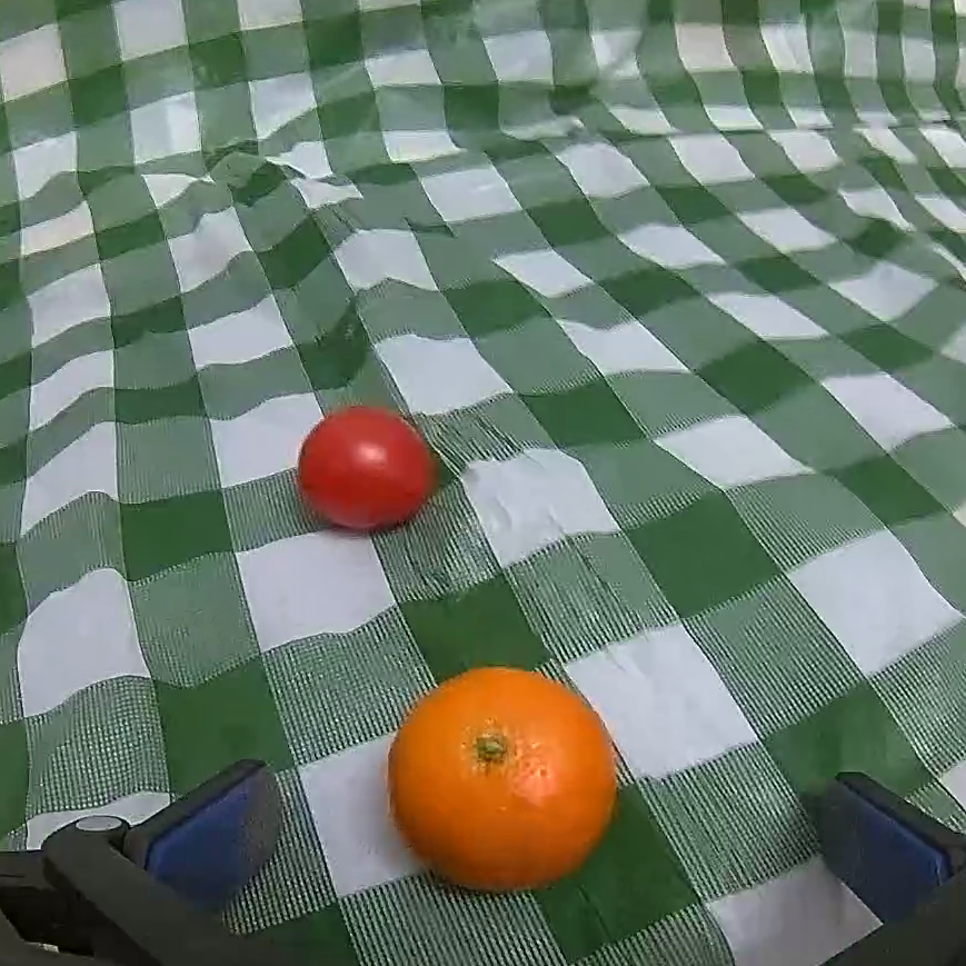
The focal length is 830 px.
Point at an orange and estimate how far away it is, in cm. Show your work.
Position in the image: (501, 778)
Edges: (387, 779), (618, 779)
Size in the image = 618 - 387 = 231 px
Physical size ≈ 3.7 cm
Distance = focal length * physical size / size in the image = 830 * 3.7 / 231 = 13.3 cm
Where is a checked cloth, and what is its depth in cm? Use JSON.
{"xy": [783, 281], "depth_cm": 27.9}
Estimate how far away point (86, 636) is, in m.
0.160
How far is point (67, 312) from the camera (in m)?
0.255
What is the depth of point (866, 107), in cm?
43.5
